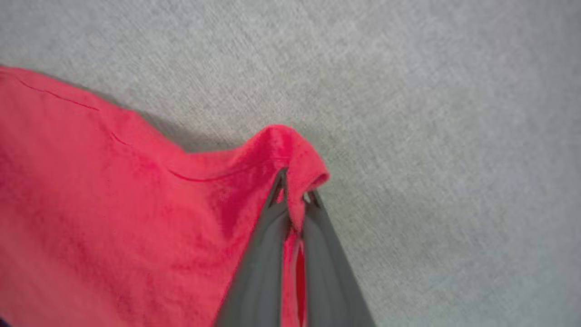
Operator: Can you tell if pixel (201, 136) is more than 80 millimeters away from the camera? Return a boolean.
Robot: true
Operator: What depth would a depth sensor at the camera report for pixel (514, 304)?
Robot: 151 millimeters
Operator: How far apart, point to point, are pixel (112, 274) and pixel (372, 121)?
Robot: 180 millimeters
Operator: Say the depth of pixel (112, 274).
Robot: 133 millimeters
Operator: I want to know how far pixel (361, 23) is from pixel (416, 196).
Robot: 103 millimeters
Operator: Depth of pixel (376, 134) from the viewer?
Robot: 126 millimeters
Operator: Say how far pixel (514, 304) is from pixel (376, 134).
Robot: 167 millimeters
